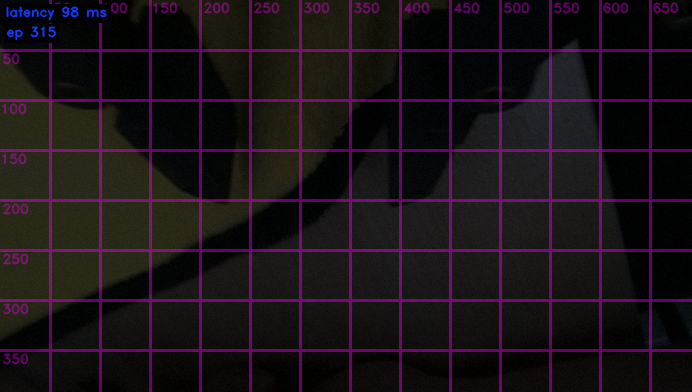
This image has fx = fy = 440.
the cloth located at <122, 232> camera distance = 120 mm
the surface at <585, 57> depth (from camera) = 164 mm
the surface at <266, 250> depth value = 136 mm
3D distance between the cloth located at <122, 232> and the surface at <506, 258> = 111 mm
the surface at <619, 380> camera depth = 133 mm
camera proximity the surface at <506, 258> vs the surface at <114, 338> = the surface at <506, 258>
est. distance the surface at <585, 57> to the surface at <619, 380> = 112 mm
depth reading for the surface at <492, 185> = 122 mm
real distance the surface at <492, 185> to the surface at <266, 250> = 69 mm
